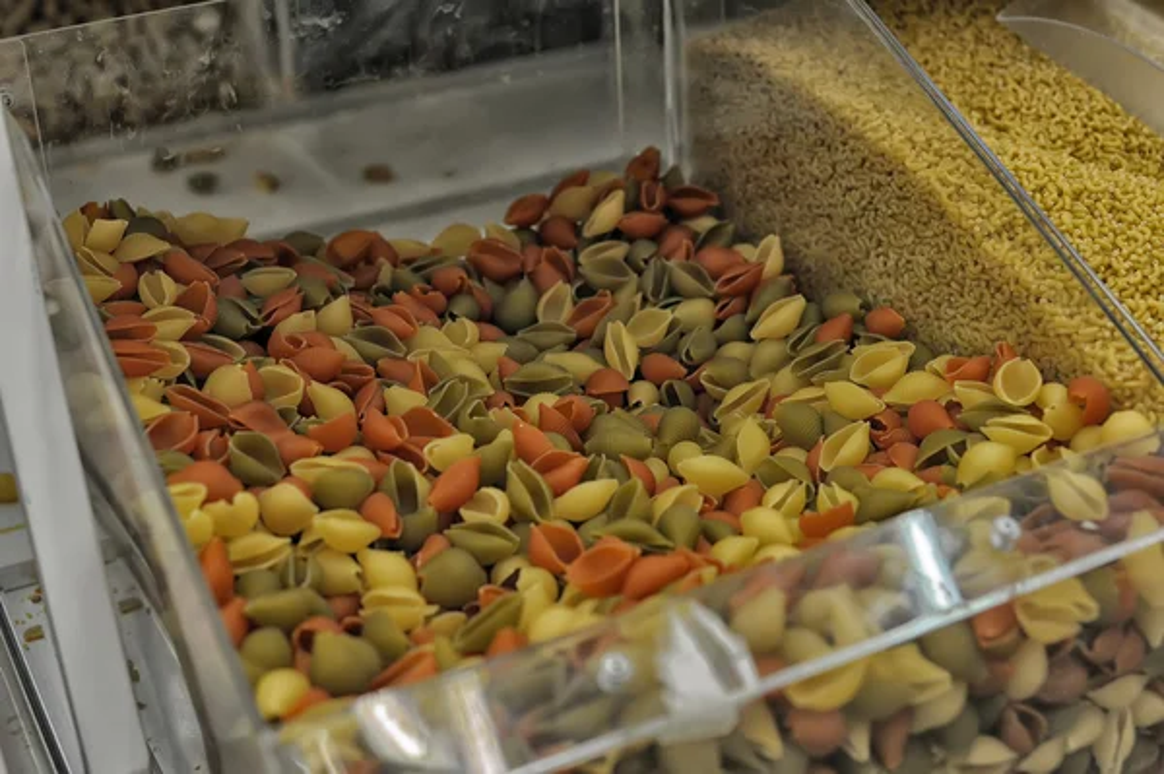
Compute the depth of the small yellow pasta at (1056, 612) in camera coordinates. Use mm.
~751 mm
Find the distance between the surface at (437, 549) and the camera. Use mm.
~798 mm
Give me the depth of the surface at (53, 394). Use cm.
~80.0 cm
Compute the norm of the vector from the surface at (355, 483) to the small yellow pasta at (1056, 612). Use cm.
~24.9 cm
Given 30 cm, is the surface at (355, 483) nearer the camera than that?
nope
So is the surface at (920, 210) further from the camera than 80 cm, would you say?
yep
